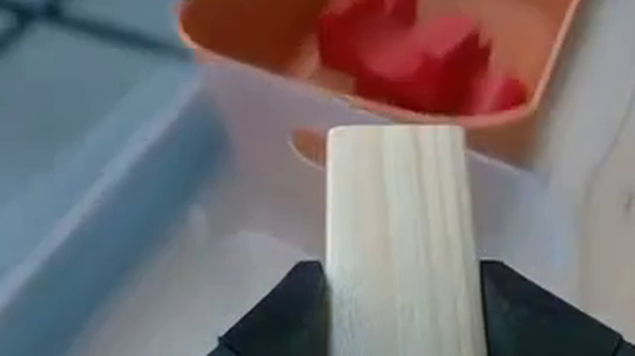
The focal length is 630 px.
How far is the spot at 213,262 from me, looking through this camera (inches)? ~10.2 in
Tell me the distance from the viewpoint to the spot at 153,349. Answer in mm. ~237 mm
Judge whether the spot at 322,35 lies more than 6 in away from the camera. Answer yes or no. Yes
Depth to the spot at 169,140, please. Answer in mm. ~243 mm
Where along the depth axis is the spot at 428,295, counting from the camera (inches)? ~3.5 in
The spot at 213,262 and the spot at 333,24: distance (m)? ~0.118 m
